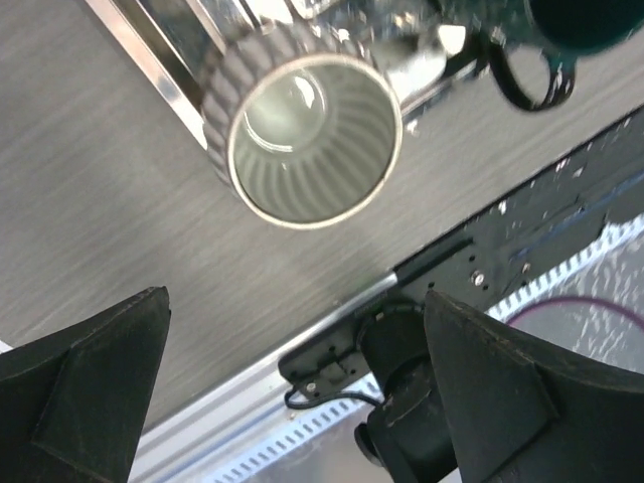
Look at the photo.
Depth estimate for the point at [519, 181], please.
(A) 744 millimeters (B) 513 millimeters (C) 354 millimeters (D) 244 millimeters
(C) 354 millimeters
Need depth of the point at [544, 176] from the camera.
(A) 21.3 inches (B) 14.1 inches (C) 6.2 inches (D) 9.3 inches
(B) 14.1 inches
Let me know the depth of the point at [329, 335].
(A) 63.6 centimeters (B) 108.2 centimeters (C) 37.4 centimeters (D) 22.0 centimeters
(C) 37.4 centimeters
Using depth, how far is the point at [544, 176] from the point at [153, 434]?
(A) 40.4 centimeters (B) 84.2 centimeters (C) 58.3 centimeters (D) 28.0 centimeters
(A) 40.4 centimeters
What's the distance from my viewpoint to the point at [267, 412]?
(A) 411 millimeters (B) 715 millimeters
(A) 411 millimeters
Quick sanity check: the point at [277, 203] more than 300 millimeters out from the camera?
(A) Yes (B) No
(B) No
